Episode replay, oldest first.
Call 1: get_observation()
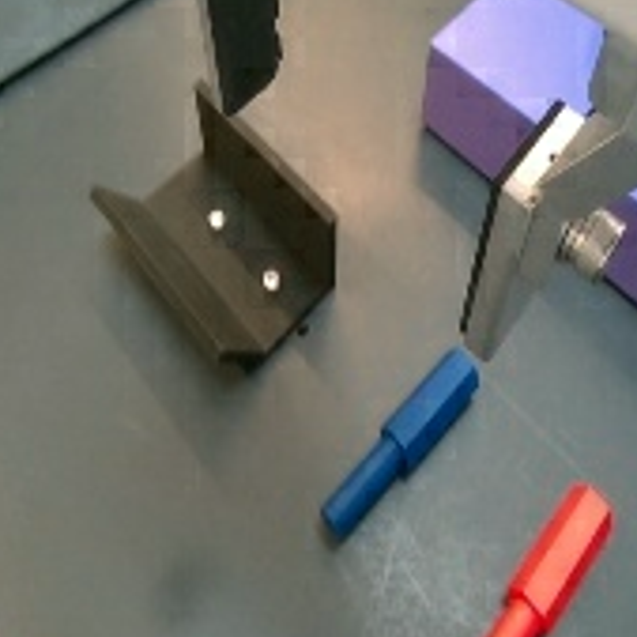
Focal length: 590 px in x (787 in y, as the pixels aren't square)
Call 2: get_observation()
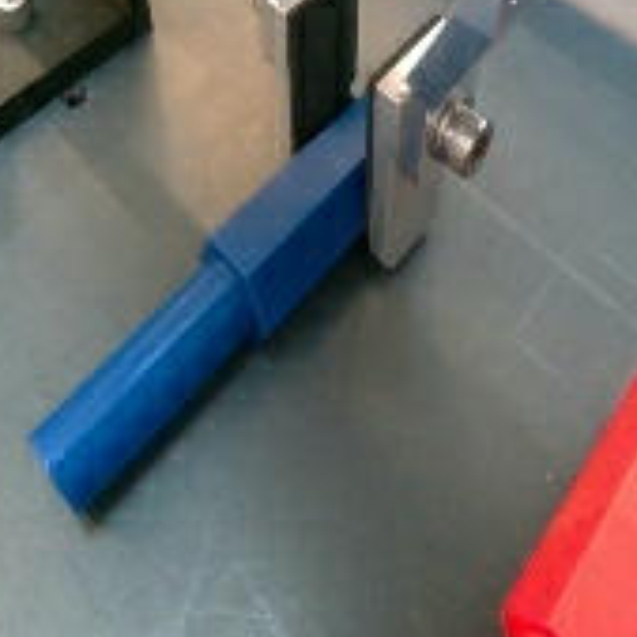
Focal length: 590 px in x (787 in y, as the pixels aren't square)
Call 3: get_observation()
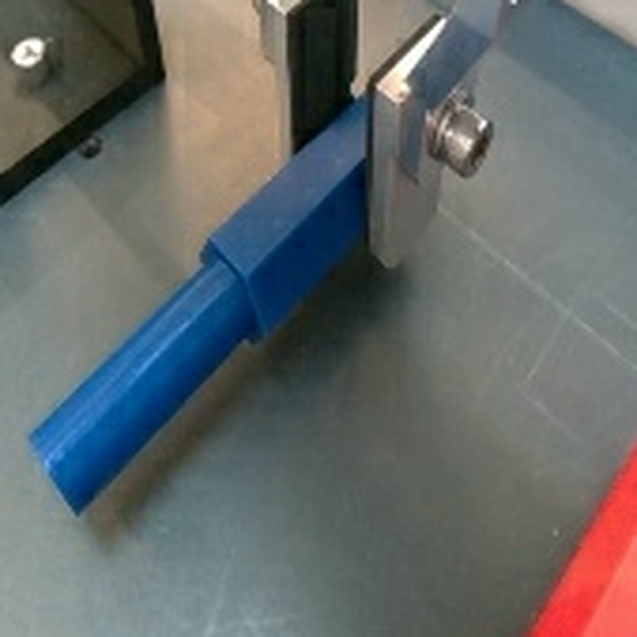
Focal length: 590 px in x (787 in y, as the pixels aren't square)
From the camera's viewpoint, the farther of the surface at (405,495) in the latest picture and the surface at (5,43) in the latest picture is the surface at (5,43) in the latest picture.
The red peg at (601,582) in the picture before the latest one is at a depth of 3.7 in.
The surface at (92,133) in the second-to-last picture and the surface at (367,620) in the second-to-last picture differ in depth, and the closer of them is the surface at (367,620) in the second-to-last picture.
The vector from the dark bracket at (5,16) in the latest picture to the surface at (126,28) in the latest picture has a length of 1.9 in.
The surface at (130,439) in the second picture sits 4.8 in from the camera.
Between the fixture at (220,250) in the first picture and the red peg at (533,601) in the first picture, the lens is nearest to the red peg.
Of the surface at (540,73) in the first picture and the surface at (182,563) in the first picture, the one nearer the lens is the surface at (182,563) in the first picture.
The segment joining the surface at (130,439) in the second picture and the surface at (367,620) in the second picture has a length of 2.2 in.
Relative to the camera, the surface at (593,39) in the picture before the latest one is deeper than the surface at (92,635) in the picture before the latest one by 3.1 in.
